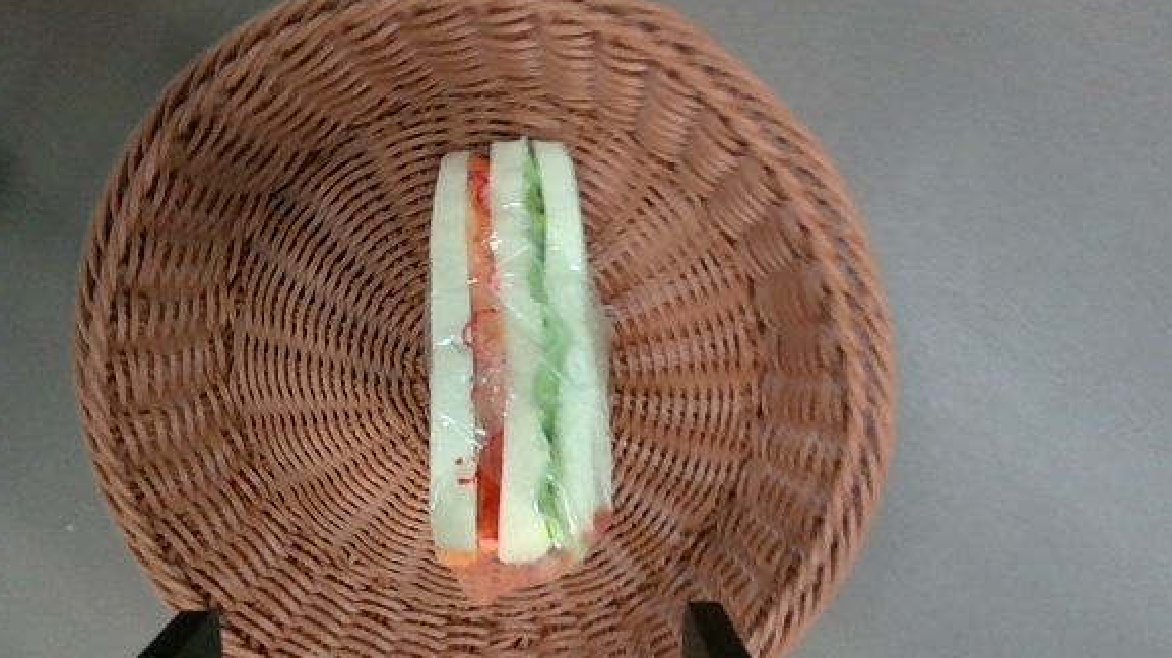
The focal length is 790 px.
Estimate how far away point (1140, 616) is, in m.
0.326
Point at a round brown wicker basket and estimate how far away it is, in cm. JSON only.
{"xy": [252, 372], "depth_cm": 32.4}
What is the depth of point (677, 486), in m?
0.315
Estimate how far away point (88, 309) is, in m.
0.284
